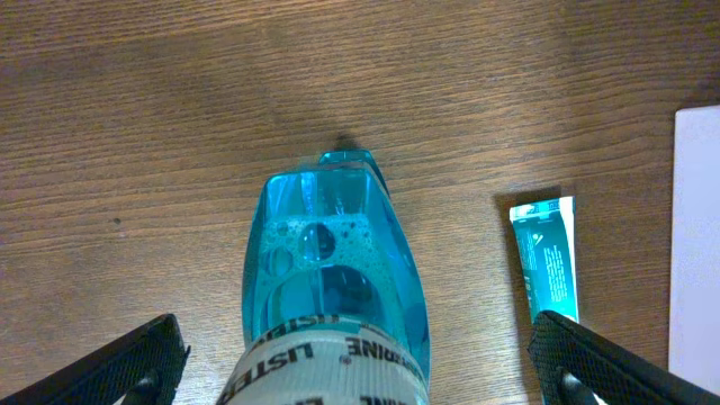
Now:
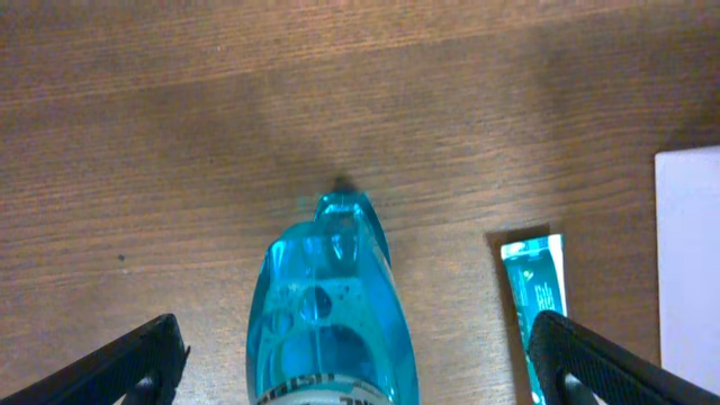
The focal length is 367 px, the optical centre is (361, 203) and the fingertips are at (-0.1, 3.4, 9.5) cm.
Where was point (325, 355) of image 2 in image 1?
[327, 298]
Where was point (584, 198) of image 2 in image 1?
[598, 158]
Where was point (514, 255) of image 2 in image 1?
[523, 218]
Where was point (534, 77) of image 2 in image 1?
[550, 27]
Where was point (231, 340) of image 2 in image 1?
[231, 304]
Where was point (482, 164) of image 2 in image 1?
[491, 122]
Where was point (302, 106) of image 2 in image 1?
[301, 59]
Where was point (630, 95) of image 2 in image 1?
[652, 46]
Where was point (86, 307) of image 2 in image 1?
[83, 271]
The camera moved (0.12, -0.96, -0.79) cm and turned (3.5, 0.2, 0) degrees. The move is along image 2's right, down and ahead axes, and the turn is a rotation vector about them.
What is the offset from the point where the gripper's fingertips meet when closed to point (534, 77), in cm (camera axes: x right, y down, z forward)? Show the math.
Match in image 1: (550, 27)
Lens distortion: small
Corrected for the turn = (550, 27) rotated by (-3.5, -0.2, 0) degrees = (543, 54)
Shift in y = 54 − 77 = -23 px
Pixels from centre = 54 − 203 = -149 px
Depth = (focal length × move down − pixels from centre × move ahead) / shift = (367 × (-0.96) − (-149) × (-0.79)) / (-23) = (-352.32 − 117.71) / (-23) = -470.03 / (-23) = 20.4 cm
Right of the camera ≈ 9.8 cm
Down from the camera ≈ -7.1 cm
Offset = (right, down, depth) − fingertips = (9.8, -7.1, 20.4) − (-0.1, 3.4, 9.5) = (9.9, -10.5, 10.9) cm
Is that point where the fingertips would close? no
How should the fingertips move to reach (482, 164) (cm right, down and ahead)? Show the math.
Match in image 1: (491, 122)
Lens distortion: small
Corrected for the turn = (491, 122) rotated by (-3.5, -0.2, 0) degrees = (488, 145)
Shift in y = 145 − 164 = -19 px
Pixels from centre = 145 − 203 = -58 px
Depth = (focal length × move down − pixels from centre × move ahead) / shift = (367 × (-0.96) − (-58) × (-0.79)) / (-19) = (-352.32 − 45.82) / (-19) = -398.14 / (-19) = 21.0 cm
Right of the camera = (x − centre x) × depth / focal length = (482 − 361) × 21.0 / 367 = 6.9 cm
Down from the camera = (y − centre y) × depth / focal length = (164 − 203) × 21.0 / 367 = -2.2 cm
Offset = (right, down, depth) − fingertips = (6.9, -2.2, 21.0) − (-0.1, 3.4, 9.5) = (7.0, -5.6, 11.5) cm
Is that point where the fingertips would close? no
